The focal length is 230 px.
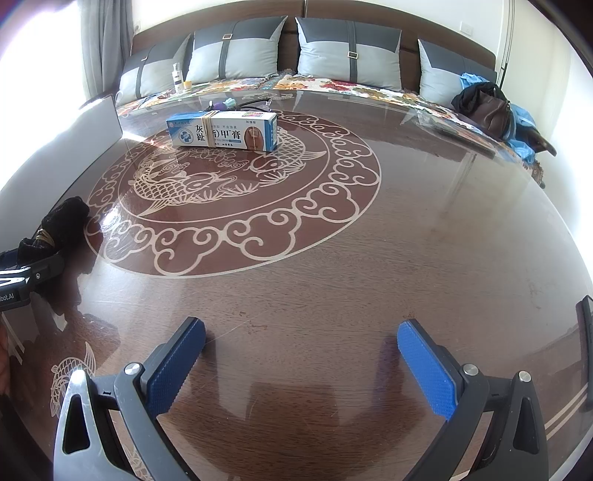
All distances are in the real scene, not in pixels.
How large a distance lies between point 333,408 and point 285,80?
3.751 ft

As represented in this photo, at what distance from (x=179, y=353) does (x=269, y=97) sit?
488 millimetres

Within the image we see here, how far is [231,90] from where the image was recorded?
0.717 m

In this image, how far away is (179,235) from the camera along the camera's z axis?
15.4 cm

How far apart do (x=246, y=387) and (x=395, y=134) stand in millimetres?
361

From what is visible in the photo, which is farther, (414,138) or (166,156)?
(414,138)

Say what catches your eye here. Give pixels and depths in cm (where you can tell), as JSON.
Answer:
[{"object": "white bottle", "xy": [178, 75], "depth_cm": 74.2}, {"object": "dark bag", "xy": [489, 107]}]

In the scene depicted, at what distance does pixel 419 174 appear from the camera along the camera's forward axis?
0.221 meters

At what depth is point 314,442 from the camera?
0.263ft

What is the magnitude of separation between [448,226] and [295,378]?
175 mm

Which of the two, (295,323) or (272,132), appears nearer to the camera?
(295,323)

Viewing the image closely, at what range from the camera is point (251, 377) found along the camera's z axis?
0.100 meters

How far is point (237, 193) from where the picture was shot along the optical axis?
0.603 feet

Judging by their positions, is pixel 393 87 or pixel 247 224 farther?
pixel 393 87

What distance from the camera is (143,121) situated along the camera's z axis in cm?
36.0

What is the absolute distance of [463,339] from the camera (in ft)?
0.362

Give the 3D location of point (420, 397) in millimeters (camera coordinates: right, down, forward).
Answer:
(64, 77, 92)

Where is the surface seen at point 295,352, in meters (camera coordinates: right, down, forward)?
(-0.002, 0.050, 0.109)
